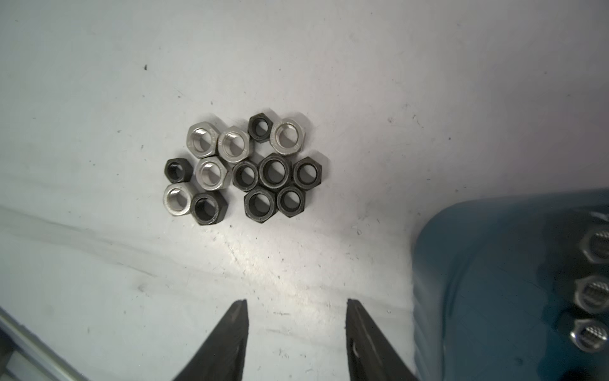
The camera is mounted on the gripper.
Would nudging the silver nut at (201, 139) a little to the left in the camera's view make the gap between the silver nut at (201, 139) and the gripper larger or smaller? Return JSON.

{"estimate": "larger"}

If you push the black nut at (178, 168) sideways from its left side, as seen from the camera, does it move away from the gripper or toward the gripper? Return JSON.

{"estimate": "toward the gripper"}

